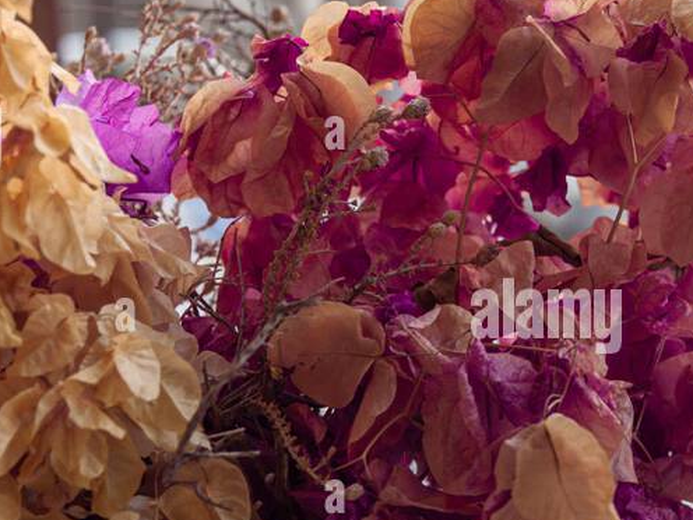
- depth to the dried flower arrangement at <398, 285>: 811 mm
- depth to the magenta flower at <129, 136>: 824 mm
